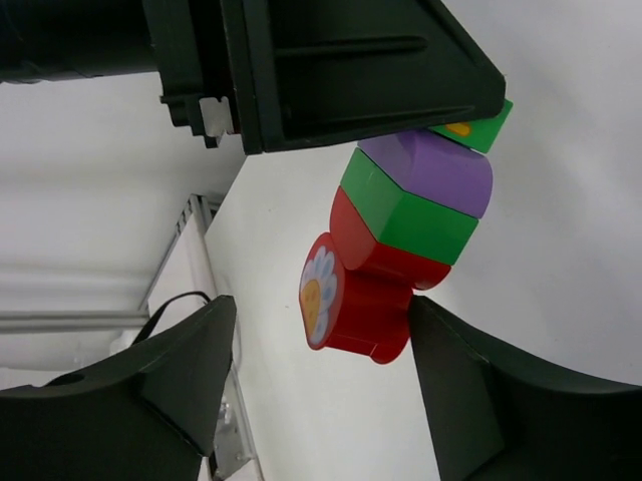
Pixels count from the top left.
Does reaching the green lego @ (404, 220) mean moving the hand left or right?
right
Along the approach direction, how far must the gripper still advance to reach the purple lego @ (435, 169)?
21 millimeters
I need to center on the purple lego @ (435, 169). Shift left or right?
right
How far into the scene is the green lego @ (404, 220), counting from the camera?
133 millimeters
